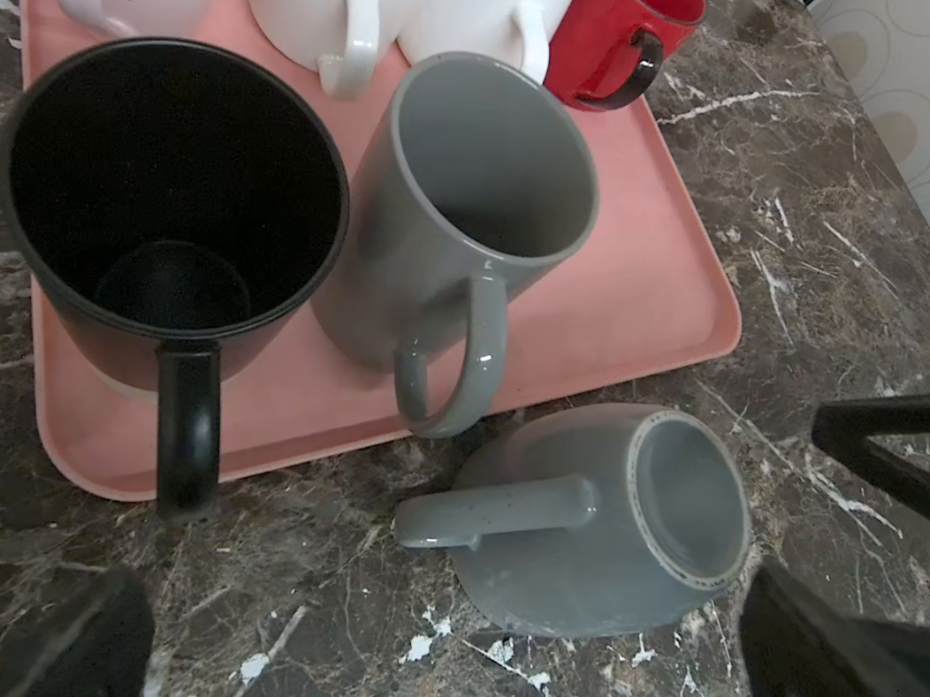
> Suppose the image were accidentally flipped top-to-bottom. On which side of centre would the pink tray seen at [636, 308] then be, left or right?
right
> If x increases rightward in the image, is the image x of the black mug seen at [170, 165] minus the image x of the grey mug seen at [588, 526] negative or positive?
negative
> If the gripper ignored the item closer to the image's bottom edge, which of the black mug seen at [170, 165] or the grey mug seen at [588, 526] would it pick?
the black mug
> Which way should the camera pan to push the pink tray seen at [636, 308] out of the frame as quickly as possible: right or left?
left
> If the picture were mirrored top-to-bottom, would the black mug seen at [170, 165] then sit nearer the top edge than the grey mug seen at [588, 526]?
no
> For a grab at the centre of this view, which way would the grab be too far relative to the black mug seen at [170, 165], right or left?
right
